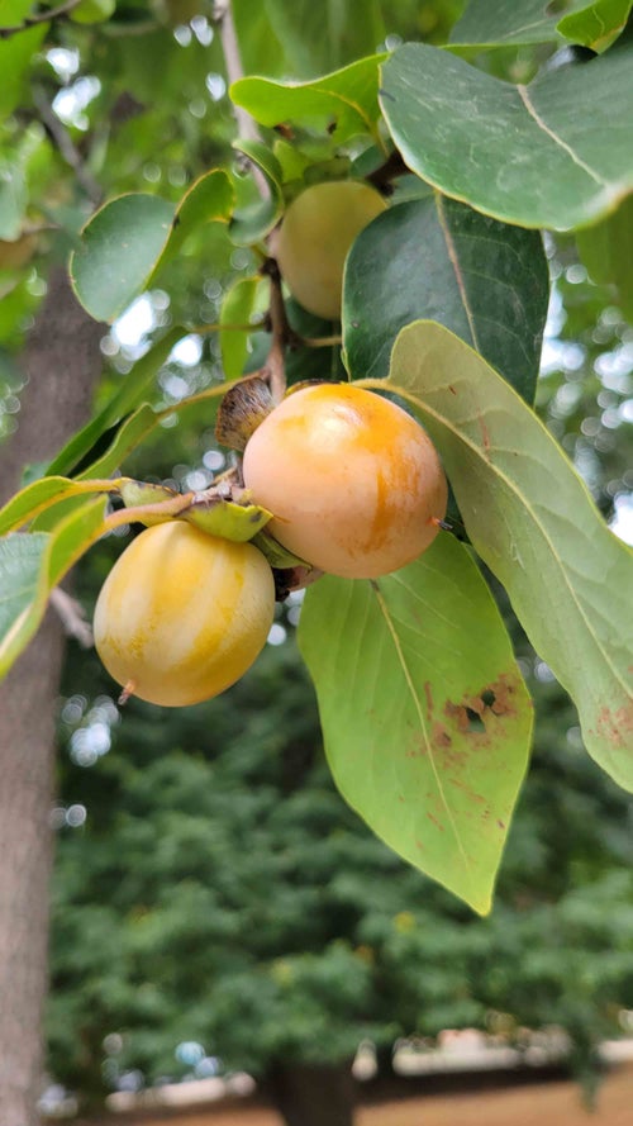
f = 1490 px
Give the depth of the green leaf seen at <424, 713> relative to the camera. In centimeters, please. about 32.2 centimeters
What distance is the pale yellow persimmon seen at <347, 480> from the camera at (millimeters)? about 269 millimeters
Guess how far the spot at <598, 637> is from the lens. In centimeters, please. about 26.5 centimeters
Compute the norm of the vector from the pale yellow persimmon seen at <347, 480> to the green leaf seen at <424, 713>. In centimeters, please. about 7.3 centimeters
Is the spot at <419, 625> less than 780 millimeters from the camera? yes
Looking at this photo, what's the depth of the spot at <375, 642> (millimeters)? about 334 millimeters
